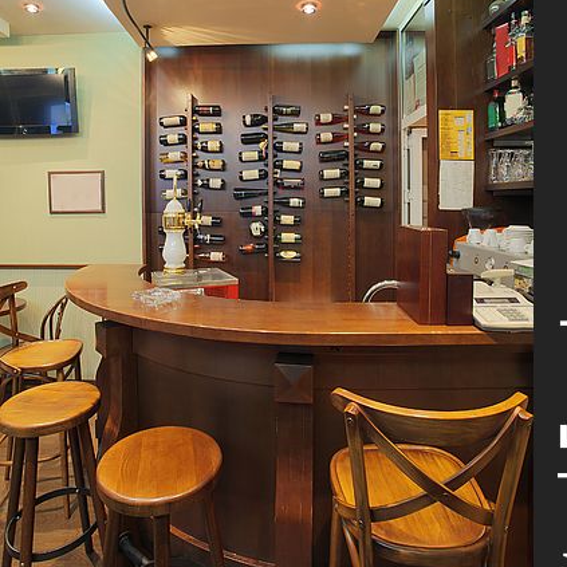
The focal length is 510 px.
Is the wooden bar counter located at column 287, row 418 or is the framed picture on wall the farther one from the camera?
That's the framed picture on wall.

Does a 0.24 m opening suffice to grasp the framed picture on wall across its width? (yes/no)
no

Compute the real length of the chair seat located at column 402, row 488. (in m) A rough figure will do.
It measures roughly 0.4 m.

What's the biggest dimension of the round wooden stool seat located at column 157, row 469 in m? A rough figure will do.
0.4 m.

In three-dimensional space, how far apart are the round wooden stool seat located at column 157, row 469 and the chair seat located at column 402, row 488 in m? A rough figure will do.
Around 0.7 m, point to point.

